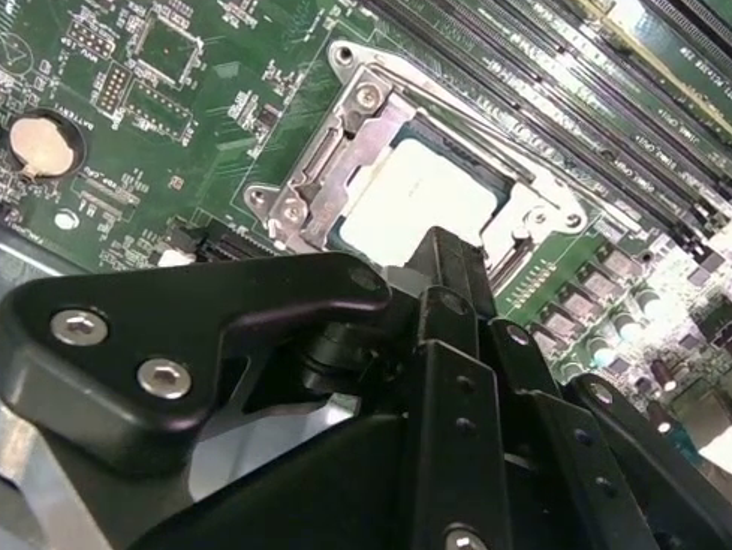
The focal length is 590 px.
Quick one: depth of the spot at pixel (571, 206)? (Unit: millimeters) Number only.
201
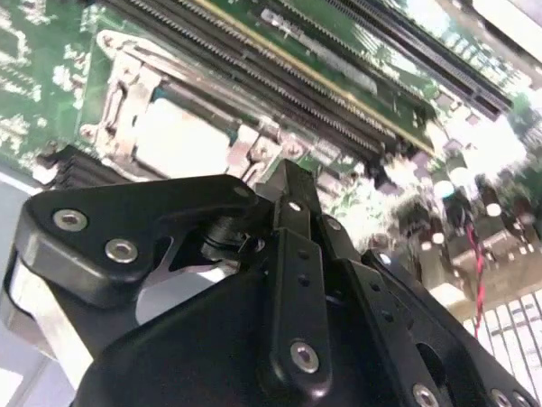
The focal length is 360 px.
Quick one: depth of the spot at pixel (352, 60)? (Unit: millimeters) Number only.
136
